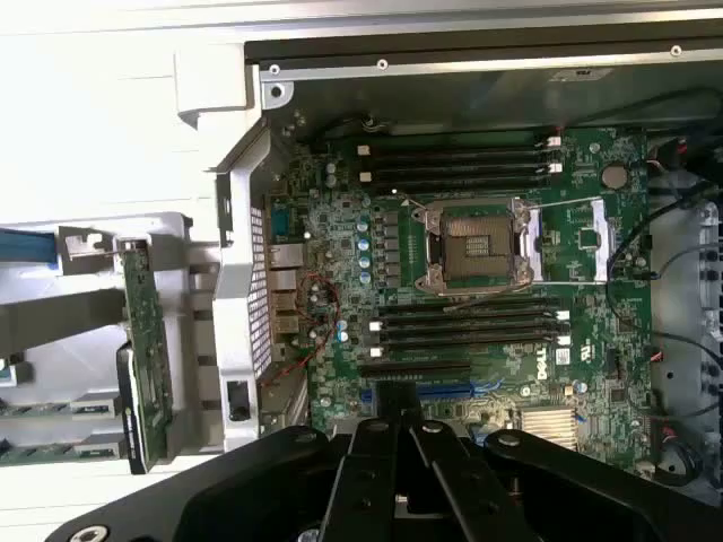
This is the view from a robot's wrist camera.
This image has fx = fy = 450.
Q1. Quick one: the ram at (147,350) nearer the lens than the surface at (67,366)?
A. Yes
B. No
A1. A. Yes

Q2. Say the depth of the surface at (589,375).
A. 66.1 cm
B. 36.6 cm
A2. B. 36.6 cm

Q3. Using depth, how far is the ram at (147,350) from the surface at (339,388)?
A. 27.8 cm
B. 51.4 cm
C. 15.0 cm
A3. C. 15.0 cm

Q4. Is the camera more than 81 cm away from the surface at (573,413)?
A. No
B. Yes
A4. A. No

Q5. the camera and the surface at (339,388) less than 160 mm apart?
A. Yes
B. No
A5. B. No

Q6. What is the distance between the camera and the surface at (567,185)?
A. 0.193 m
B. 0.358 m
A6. B. 0.358 m

